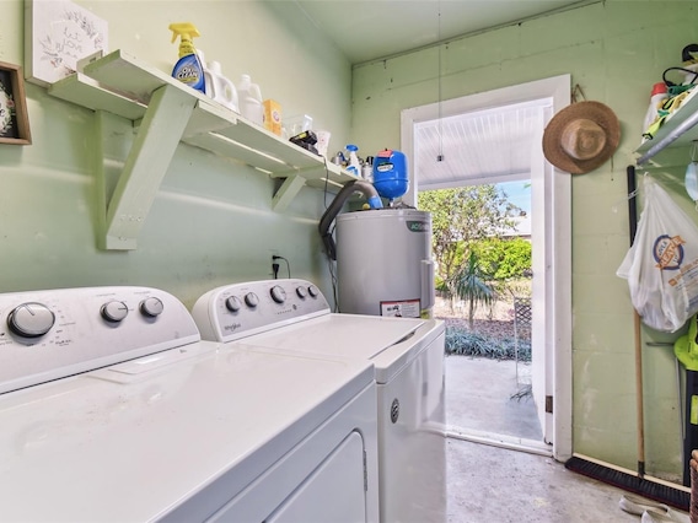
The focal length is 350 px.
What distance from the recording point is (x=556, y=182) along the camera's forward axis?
2045 millimetres

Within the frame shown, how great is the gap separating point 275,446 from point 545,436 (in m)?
2.32

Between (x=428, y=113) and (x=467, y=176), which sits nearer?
(x=428, y=113)

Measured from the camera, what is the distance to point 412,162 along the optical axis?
240 centimetres

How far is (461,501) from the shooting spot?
175cm

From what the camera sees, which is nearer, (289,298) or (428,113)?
(289,298)

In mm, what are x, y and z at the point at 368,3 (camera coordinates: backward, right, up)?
(-1962, 107, 1463)

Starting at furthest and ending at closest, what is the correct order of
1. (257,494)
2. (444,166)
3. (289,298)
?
(444,166)
(289,298)
(257,494)

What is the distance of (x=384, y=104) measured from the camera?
2488mm

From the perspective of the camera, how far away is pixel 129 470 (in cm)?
38

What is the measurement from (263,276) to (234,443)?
3.90 feet

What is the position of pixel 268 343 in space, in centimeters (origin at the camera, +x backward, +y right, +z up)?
(-101, -24, -24)

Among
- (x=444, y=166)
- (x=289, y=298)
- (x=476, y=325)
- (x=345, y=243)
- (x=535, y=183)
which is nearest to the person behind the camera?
(x=289, y=298)

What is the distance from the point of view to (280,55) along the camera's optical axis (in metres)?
1.77

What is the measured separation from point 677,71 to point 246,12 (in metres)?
2.17

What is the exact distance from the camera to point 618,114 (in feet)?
6.32

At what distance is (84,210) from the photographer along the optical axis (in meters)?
0.94

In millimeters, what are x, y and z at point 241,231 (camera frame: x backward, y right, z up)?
(-1474, -460, 129)

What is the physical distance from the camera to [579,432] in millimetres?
2011

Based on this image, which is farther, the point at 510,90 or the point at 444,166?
the point at 444,166

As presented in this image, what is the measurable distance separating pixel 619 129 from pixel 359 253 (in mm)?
1589

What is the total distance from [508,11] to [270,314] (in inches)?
87.6

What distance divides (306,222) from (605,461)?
214cm
